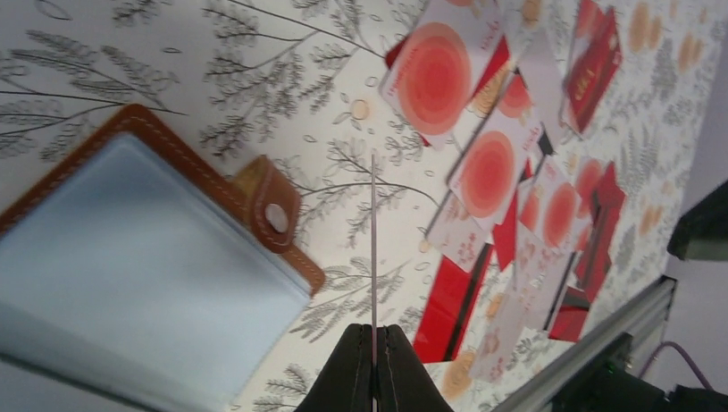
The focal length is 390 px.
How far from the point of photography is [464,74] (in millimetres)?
206

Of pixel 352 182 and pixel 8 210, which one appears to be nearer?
pixel 8 210

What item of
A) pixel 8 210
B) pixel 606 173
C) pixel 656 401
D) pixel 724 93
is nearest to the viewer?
pixel 8 210

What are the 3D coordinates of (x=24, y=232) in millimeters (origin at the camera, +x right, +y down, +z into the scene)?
(-90, 7, 103)

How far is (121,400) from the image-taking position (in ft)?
0.409

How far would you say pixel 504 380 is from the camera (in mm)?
328

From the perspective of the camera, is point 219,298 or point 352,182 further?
point 352,182

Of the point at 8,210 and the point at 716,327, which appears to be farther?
the point at 716,327

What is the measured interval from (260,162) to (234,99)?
2.5 cm

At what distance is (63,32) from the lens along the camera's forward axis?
105 mm

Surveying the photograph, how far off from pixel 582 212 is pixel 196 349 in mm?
331

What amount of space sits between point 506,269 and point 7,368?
27.1cm

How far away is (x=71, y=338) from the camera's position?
113 mm

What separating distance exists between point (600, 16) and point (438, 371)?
0.284 meters

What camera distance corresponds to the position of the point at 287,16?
0.142 m

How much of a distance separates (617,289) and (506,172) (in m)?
0.332

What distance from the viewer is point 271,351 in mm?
172

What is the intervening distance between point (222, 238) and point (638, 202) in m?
0.472

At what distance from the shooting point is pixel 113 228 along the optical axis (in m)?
0.115

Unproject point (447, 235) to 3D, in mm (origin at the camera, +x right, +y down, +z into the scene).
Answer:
(49, 17, 228)

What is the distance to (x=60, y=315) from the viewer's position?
4.33 inches

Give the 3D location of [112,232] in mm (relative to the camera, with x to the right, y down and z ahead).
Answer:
(-75, 8, 115)

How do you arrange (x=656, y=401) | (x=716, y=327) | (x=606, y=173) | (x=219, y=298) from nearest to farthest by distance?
(x=219, y=298) < (x=606, y=173) < (x=656, y=401) < (x=716, y=327)
